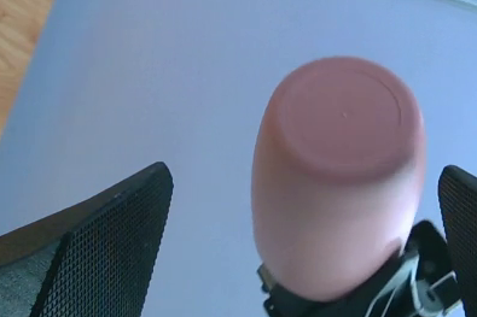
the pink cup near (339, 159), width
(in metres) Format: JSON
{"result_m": 0.063}
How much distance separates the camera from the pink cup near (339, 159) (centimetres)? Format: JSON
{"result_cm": 15.1}
